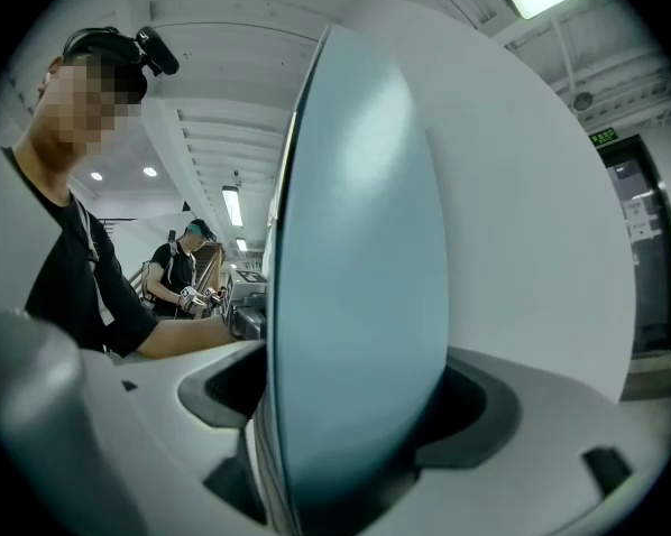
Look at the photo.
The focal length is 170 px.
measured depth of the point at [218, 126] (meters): 1.16
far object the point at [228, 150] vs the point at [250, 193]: point at [250, 193]
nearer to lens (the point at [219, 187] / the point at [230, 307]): point at [230, 307]
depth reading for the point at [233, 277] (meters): 0.26
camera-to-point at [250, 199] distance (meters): 2.60
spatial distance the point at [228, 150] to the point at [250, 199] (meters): 1.11
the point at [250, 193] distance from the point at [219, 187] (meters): 0.51
